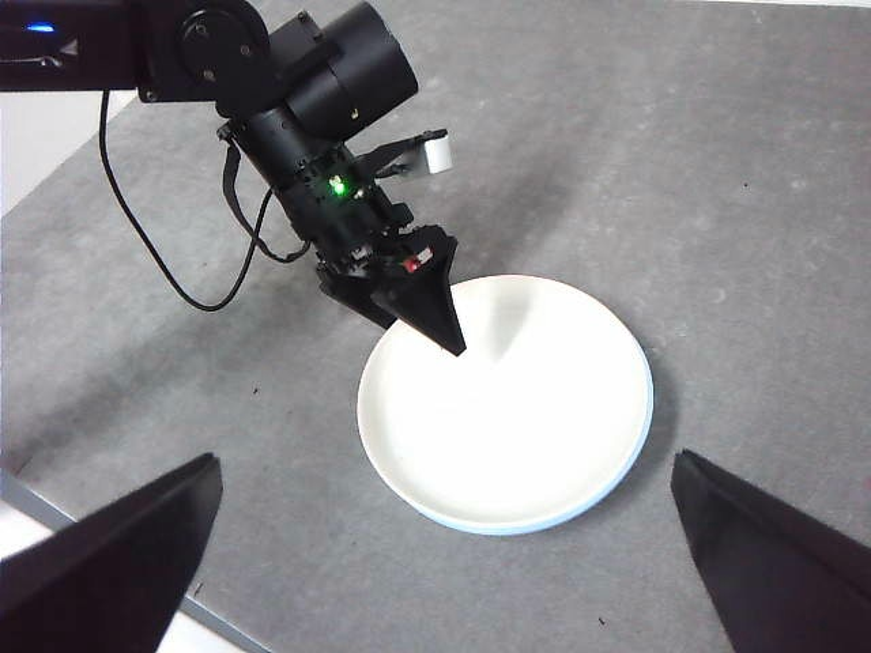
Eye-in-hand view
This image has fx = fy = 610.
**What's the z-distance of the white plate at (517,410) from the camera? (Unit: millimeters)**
451

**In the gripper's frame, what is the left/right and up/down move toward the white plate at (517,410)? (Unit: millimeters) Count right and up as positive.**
52, -150

